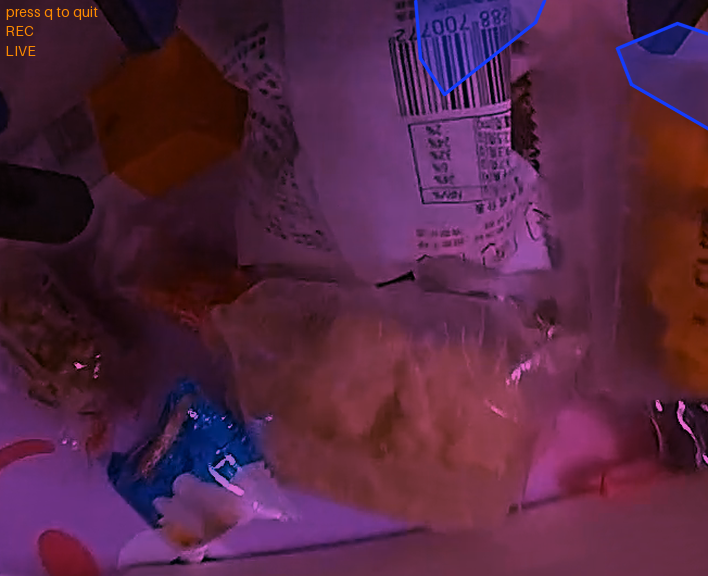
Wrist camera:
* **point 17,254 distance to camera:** 0.21 m.
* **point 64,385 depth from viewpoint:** 0.22 m.
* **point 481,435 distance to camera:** 0.16 m.
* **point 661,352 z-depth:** 0.15 m.
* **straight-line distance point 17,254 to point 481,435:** 0.16 m.
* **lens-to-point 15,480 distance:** 0.25 m.
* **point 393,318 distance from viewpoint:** 0.17 m.
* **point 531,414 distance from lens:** 0.16 m.
